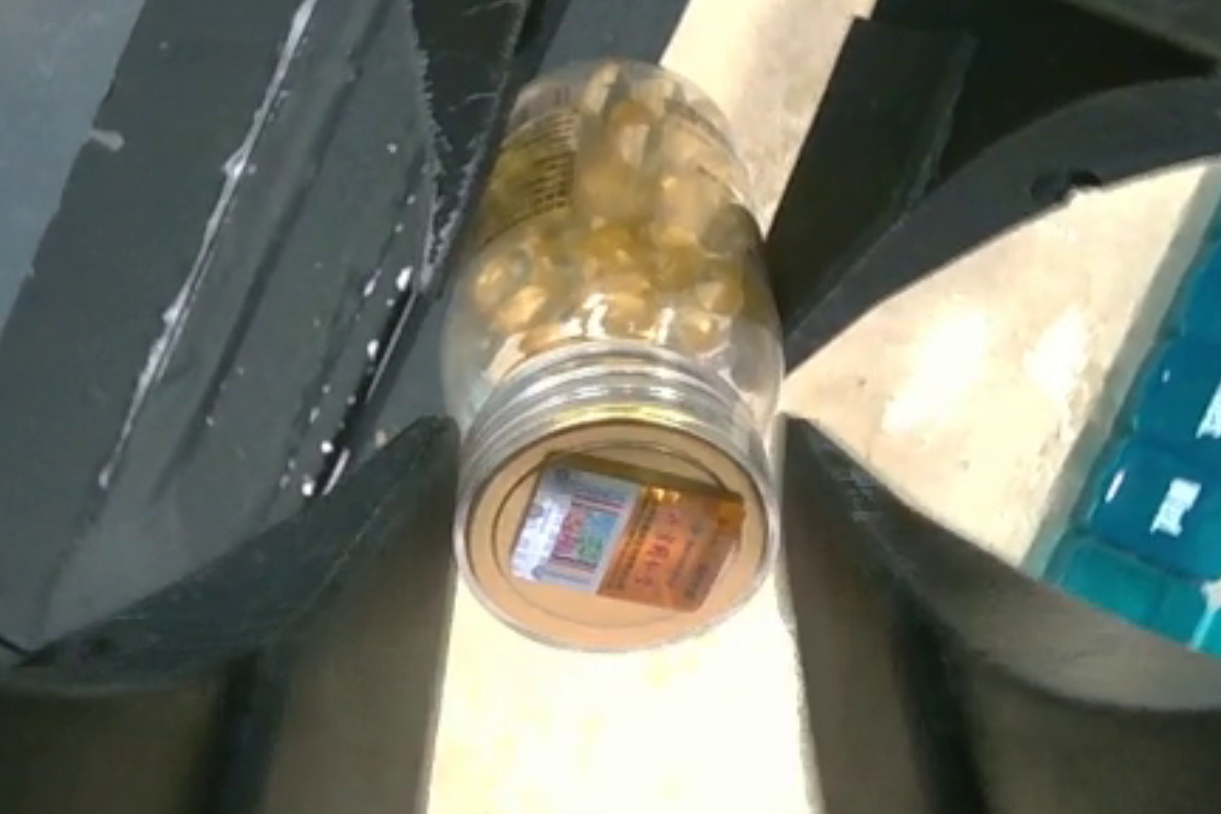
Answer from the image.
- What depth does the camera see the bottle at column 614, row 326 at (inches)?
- ~5.7 inches
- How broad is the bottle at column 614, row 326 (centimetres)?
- ~4.8 centimetres
